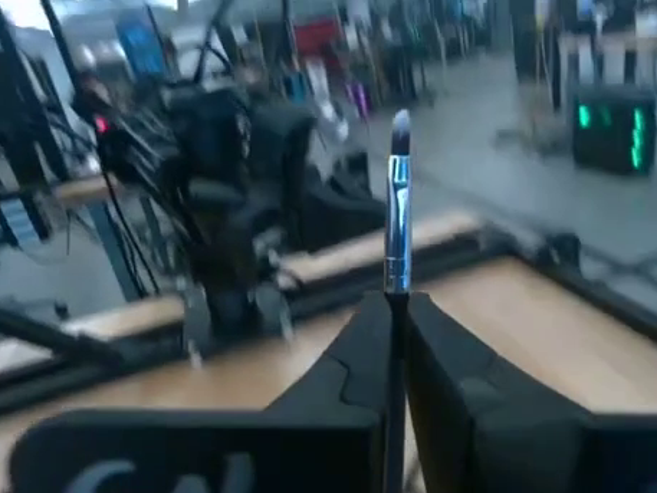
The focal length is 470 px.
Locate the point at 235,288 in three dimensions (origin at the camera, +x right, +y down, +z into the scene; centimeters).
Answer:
(-10.4, 4.7, 53.0)

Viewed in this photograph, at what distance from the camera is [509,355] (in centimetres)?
47.2

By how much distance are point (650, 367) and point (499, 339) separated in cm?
14.1

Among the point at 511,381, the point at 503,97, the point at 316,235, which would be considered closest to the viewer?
the point at 511,381

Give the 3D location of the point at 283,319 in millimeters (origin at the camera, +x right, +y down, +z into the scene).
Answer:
(-54, 90, 578)

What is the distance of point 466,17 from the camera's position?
171.64 inches

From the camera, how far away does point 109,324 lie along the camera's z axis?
71.4 cm

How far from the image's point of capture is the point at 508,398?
62 millimetres

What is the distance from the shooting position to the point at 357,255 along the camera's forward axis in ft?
2.524

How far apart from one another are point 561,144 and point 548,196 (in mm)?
834

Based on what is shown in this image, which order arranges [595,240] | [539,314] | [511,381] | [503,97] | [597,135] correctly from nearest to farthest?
[511,381] → [539,314] → [595,240] → [597,135] → [503,97]

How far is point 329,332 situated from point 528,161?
3777mm

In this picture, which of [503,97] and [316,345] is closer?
[316,345]

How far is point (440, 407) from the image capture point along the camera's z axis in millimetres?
73

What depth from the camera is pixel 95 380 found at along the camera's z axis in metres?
0.545

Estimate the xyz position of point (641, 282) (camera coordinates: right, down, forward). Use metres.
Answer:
(1.463, 0.168, 2.105)

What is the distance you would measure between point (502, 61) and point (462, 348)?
5044 mm

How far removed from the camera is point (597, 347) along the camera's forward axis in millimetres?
458

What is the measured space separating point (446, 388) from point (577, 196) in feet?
11.451

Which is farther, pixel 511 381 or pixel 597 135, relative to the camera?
pixel 597 135

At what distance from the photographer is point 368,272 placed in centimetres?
68.2

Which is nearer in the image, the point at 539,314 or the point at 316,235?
the point at 316,235

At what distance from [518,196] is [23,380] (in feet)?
10.744
